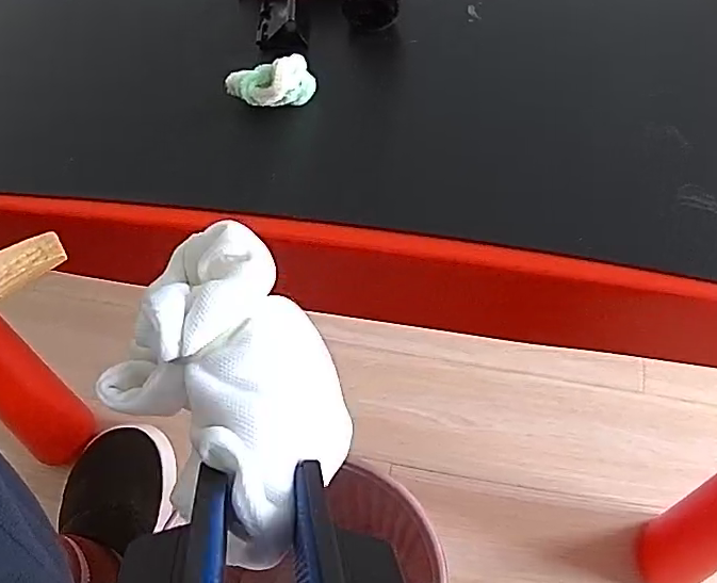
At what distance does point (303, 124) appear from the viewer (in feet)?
0.898

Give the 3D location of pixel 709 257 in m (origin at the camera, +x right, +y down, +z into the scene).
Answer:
(0.134, -0.014, 0.224)

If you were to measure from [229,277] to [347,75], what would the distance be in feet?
0.616

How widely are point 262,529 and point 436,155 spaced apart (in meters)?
0.183

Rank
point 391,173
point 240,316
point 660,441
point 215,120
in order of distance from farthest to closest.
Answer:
point 660,441 → point 215,120 → point 391,173 → point 240,316

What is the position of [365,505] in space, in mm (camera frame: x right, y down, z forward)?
(9, 168, 502)

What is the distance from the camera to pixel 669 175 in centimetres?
24.8

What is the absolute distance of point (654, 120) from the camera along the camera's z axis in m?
0.267

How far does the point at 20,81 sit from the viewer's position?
31.6 centimetres

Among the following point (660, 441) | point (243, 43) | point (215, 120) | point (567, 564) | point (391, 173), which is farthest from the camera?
point (660, 441)

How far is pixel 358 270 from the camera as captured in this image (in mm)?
244

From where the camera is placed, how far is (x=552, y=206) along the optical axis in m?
0.241

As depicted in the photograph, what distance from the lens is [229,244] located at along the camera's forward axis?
13.5cm

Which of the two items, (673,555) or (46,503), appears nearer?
(673,555)

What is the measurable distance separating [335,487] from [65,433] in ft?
1.090

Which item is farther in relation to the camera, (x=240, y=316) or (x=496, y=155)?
(x=496, y=155)

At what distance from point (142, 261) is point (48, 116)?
101mm

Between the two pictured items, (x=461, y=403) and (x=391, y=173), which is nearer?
(x=391, y=173)

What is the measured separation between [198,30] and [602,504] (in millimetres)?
577

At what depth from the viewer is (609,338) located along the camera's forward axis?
0.242m

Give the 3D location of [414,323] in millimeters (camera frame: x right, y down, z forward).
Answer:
(22, 12, 259)

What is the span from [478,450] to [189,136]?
0.501 m

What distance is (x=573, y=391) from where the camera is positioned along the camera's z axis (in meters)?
0.701
